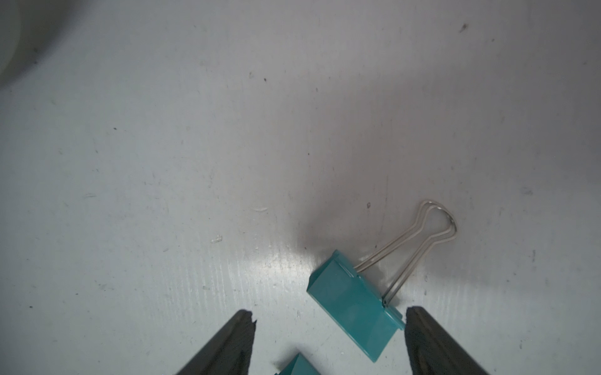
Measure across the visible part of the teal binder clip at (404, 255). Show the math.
Actual size ≈ 7.7 cm
Edges: (337, 323), (449, 212)
Size in pixels = √((449 - 337)² + (323 - 212)²) = 158 px
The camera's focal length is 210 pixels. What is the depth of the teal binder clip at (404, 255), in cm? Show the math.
Depth = focal length · actual size / size in pixels = 210 · 7.7 / 158 = 10.2 cm
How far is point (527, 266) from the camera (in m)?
0.10
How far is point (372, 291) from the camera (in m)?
0.11
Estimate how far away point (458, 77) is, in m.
0.09
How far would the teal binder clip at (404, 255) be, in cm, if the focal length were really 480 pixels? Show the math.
Depth = focal length · actual size / size in pixels = 480 · 7.7 / 158 = 23.4 cm
